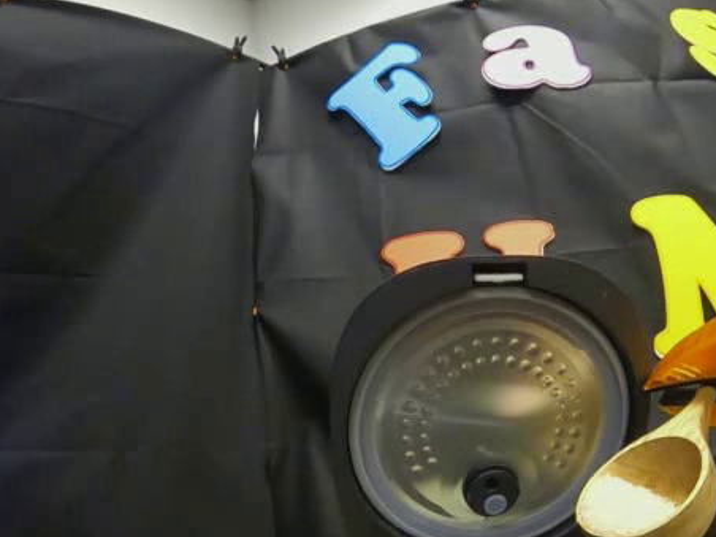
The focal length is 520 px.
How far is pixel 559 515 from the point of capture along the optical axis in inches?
12.03

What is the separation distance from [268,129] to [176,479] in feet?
3.062

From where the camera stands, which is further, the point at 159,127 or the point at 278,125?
the point at 278,125

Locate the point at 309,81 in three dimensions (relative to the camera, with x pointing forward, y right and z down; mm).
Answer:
(1221, -97, -555)

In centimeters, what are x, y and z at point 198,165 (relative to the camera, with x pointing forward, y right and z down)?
(102.7, -32.4, -26.3)

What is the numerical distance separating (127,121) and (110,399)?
622 mm

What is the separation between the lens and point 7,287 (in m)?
0.657

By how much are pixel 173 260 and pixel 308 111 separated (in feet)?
1.841

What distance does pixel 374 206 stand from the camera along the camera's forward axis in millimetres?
1039

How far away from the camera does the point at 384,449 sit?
31.8 cm

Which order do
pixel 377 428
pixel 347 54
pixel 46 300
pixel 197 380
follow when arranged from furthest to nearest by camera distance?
1. pixel 347 54
2. pixel 197 380
3. pixel 46 300
4. pixel 377 428

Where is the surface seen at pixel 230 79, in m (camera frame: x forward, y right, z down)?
(1.177, -0.287, -0.561)

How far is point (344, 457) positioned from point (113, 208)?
2.432 feet

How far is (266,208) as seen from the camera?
1.116 metres

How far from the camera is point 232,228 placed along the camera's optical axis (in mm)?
1054

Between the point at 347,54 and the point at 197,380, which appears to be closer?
the point at 197,380

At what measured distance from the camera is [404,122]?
104.6cm

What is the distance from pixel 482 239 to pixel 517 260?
62.6 centimetres

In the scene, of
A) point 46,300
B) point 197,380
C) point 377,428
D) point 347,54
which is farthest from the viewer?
point 347,54

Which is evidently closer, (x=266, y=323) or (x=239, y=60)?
(x=266, y=323)

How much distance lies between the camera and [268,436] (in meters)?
0.931

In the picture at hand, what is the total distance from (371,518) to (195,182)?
87.9cm

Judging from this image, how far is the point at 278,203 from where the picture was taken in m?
1.107
